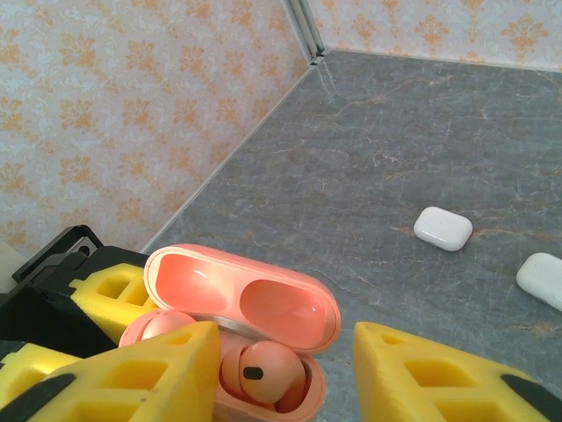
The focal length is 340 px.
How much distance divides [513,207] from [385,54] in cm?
40.3

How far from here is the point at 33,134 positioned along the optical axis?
0.52 m

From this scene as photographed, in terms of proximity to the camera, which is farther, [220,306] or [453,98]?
[453,98]

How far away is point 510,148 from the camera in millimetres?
437

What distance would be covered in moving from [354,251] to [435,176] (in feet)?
0.49

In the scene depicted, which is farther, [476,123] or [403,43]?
[403,43]

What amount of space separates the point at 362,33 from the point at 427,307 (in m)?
0.56

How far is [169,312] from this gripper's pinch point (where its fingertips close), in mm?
35

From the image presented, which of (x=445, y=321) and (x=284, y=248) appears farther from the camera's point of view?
(x=284, y=248)

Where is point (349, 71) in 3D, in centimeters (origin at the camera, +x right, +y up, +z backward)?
(12.9, 26.9, -67.5)

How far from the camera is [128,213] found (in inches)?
26.44

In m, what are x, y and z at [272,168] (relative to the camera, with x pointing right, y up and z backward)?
(-0.021, 0.070, -0.610)

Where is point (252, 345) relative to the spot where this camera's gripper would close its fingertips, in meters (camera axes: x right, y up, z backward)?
(-0.009, -0.003, -0.003)

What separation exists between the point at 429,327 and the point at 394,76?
0.44 m

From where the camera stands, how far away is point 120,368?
0.225 ft

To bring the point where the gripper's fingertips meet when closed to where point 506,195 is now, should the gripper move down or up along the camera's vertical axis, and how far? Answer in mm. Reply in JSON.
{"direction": "up", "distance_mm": 50}

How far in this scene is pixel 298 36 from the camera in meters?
0.77

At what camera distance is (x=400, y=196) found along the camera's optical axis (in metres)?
0.47

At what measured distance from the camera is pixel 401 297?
39.1 centimetres

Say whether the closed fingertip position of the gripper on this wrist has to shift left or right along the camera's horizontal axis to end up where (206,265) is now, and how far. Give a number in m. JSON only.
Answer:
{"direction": "left", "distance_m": 0.024}

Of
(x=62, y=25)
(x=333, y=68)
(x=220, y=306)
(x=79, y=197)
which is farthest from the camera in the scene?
(x=333, y=68)

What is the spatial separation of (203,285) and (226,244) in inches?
17.95

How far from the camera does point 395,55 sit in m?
0.64

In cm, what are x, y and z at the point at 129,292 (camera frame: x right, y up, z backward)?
(-5.5, -3.0, -12.1)

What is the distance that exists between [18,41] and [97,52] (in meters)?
0.10

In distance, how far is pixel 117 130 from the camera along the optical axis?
0.60 metres

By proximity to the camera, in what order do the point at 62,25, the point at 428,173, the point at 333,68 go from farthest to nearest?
the point at 333,68 → the point at 62,25 → the point at 428,173
